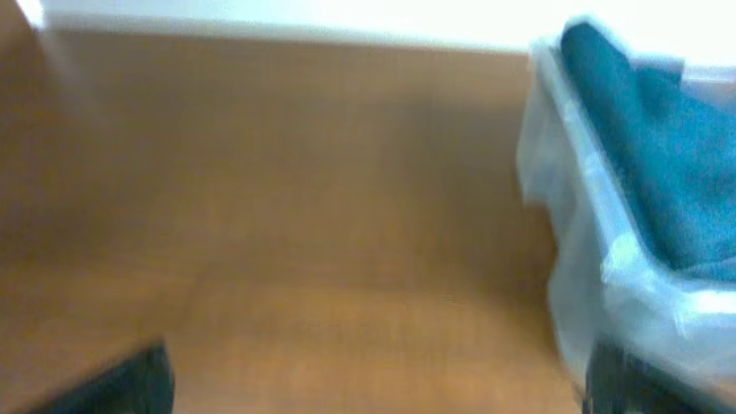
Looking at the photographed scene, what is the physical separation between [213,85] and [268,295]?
0.312m

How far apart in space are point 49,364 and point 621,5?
2.351 ft

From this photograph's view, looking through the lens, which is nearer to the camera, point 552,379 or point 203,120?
point 552,379

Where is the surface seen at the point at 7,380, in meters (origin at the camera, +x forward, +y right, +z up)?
(0.286, -0.236, -0.114)

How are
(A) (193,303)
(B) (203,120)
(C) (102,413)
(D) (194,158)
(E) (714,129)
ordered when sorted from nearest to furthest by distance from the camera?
(C) (102,413)
(E) (714,129)
(A) (193,303)
(D) (194,158)
(B) (203,120)

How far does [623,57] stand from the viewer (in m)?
0.273

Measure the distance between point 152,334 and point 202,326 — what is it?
34 mm

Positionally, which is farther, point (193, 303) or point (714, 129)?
point (193, 303)

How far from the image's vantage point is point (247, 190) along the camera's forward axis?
40.4 cm

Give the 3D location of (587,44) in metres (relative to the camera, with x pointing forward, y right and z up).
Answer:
(0.279, 0.146, 0.109)

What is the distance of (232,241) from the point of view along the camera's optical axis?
14.29 inches

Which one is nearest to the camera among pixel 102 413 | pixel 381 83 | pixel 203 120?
pixel 102 413

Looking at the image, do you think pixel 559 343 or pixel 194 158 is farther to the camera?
pixel 194 158

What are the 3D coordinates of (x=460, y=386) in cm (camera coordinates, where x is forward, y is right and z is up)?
(28.1, 6.2, -12.0)

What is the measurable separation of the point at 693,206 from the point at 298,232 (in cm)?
27.6

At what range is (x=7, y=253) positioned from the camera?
1.165ft

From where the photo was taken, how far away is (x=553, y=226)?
0.373 metres

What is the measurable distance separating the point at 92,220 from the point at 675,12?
0.725 meters

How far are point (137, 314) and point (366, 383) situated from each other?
175 mm

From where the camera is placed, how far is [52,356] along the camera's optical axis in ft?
0.973

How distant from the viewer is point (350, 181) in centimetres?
41.3

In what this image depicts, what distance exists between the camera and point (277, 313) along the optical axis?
318 mm

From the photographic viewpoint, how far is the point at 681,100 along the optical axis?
26.7 cm
